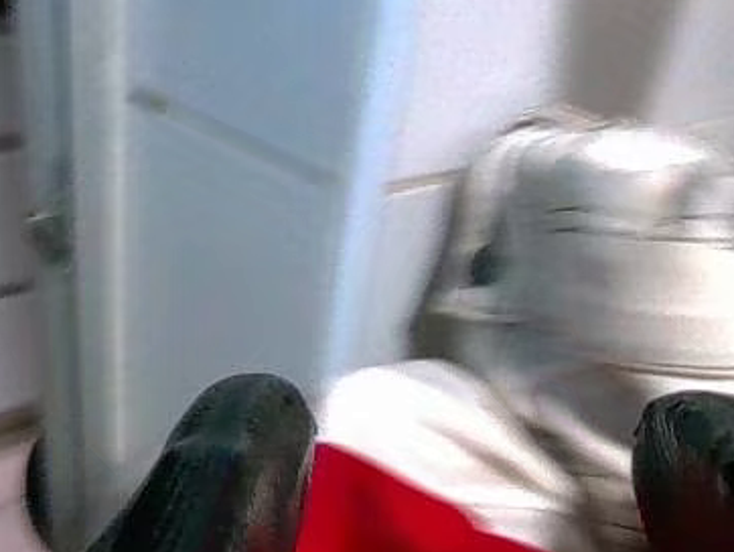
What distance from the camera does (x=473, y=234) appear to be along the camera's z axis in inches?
11.94

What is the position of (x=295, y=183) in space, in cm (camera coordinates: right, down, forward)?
(-2.6, -3.3, 29.9)

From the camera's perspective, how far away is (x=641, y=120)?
41.8 cm

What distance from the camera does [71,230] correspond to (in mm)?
383

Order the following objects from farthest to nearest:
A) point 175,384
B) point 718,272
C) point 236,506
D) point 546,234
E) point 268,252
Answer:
point 175,384
point 268,252
point 546,234
point 718,272
point 236,506

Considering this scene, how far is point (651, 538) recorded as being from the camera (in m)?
0.099

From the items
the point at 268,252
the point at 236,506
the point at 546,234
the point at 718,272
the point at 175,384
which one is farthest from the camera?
the point at 175,384

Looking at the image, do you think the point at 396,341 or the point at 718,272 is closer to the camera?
the point at 718,272

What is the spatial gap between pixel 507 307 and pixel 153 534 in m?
0.227

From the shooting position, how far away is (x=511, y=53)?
0.312 metres

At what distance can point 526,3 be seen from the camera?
1.003 ft

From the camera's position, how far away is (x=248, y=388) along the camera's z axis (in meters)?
0.093

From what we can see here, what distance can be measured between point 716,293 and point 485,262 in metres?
0.094

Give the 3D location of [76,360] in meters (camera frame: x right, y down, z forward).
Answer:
(-0.147, 0.043, 0.419)

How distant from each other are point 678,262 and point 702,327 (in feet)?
0.062

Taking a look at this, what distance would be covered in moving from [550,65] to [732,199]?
13.6 centimetres

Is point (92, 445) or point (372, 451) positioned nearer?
point (372, 451)

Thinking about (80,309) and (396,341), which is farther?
(80,309)

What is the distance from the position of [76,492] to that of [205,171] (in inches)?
9.19

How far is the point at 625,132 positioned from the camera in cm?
26.5

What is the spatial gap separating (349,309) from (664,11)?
218mm

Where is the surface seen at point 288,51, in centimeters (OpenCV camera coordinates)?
(-2.6, -7.6, 28.6)

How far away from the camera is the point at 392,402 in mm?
239
